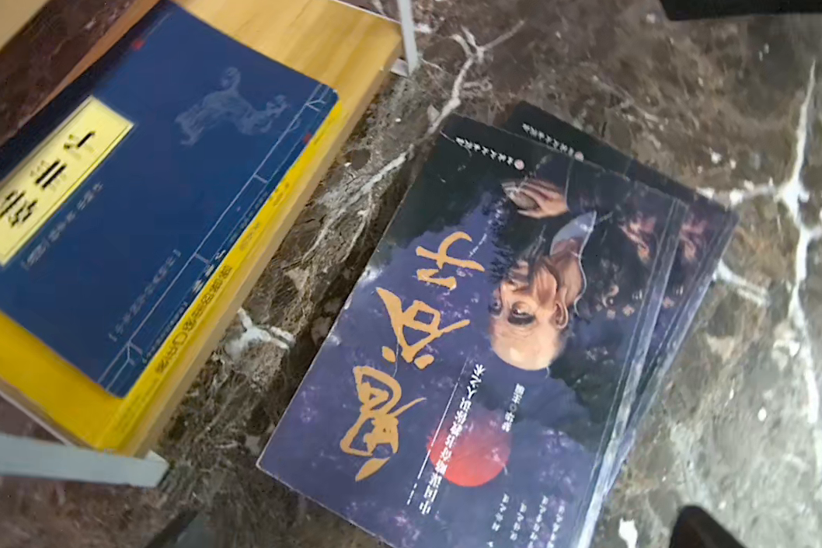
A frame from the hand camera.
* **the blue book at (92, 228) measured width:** 182 millimetres
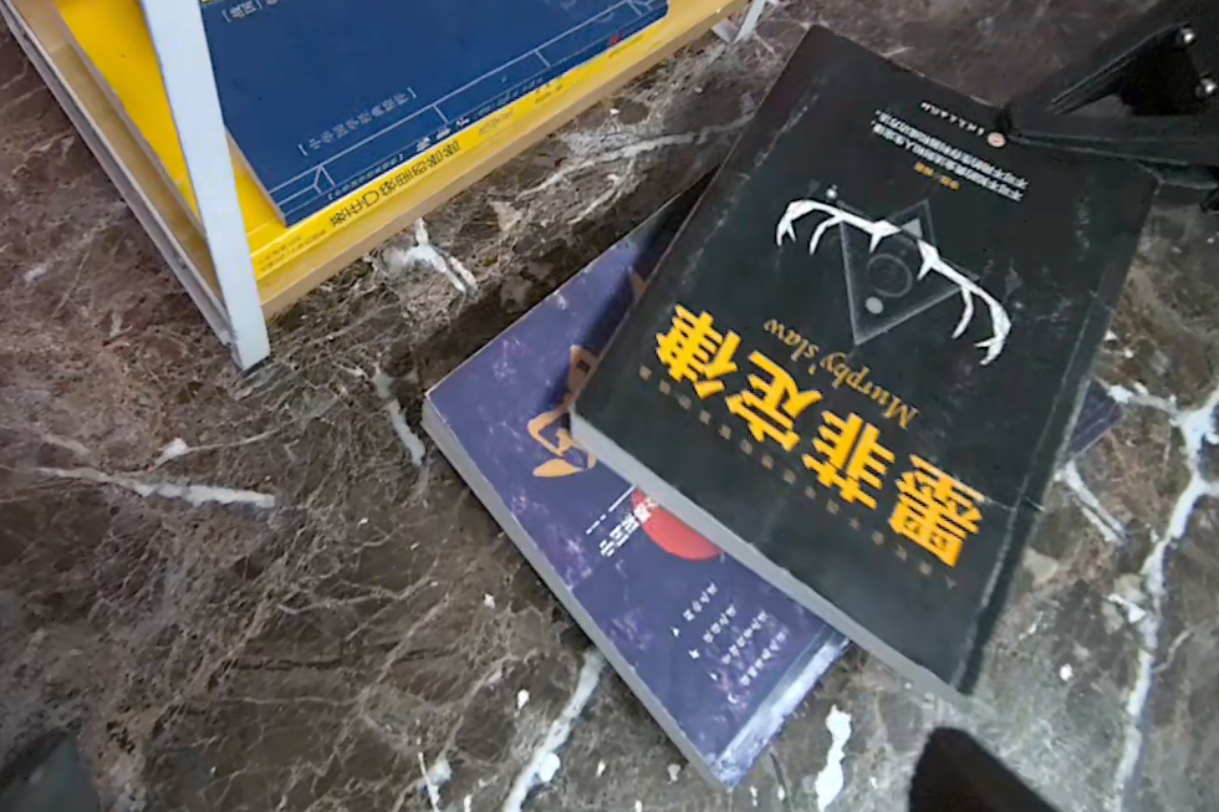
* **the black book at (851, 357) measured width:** 146 millimetres
